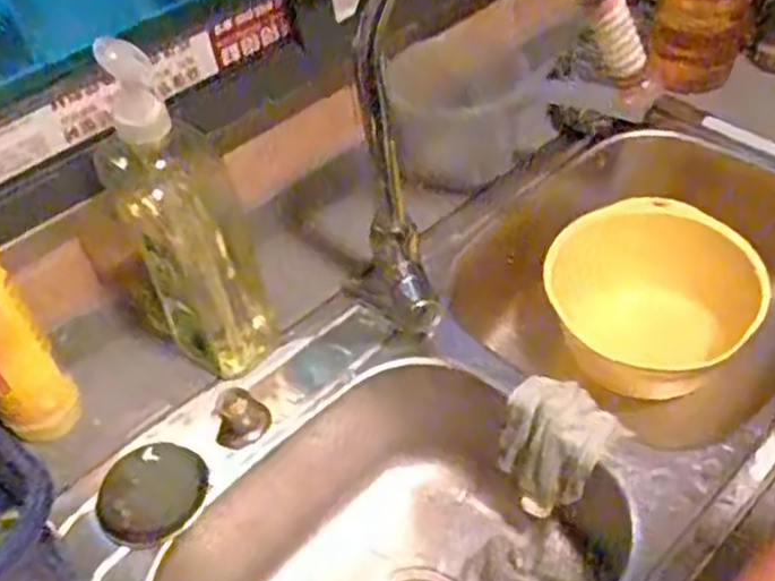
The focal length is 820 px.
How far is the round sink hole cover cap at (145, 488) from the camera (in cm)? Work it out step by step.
Edge pixels: (96, 495), (206, 495)
True size ≈ 8.4 cm
Apparent size = 206 - 96 = 110 px
Distance = focal length · true size / apparent size = 820 · 8.4 / 110 = 62.6 cm
